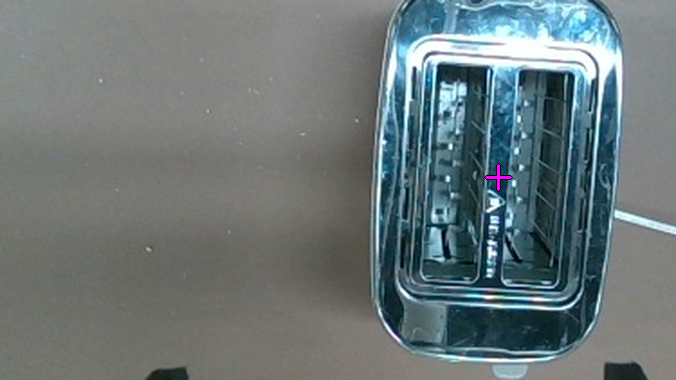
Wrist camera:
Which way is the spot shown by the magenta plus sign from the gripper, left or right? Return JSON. {"result": "right"}
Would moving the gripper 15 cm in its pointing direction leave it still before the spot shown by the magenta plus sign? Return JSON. {"result": true}
